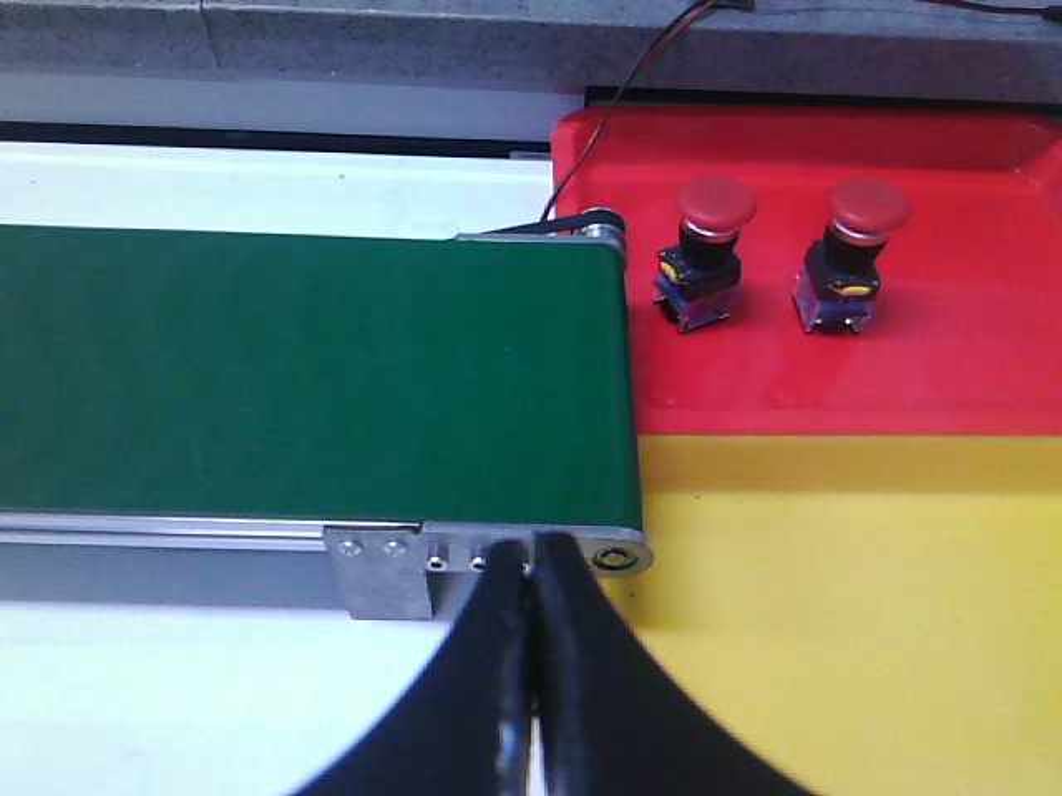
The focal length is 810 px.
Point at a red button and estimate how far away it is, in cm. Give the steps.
Position in the image: (717, 203)
Opposite edges: (679, 203), (755, 203)
Size in pixels = 755 − 679 = 76 px
Physical size ≈ 3.5 cm
Distance = focal length × physical size ÷ size in pixels = 810 × 3.5 ÷ 76 = 37.3 cm
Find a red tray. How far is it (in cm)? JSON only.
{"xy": [956, 355], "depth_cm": 42.4}
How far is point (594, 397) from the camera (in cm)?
31.7
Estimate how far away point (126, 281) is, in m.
0.352
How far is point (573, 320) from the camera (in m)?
0.343
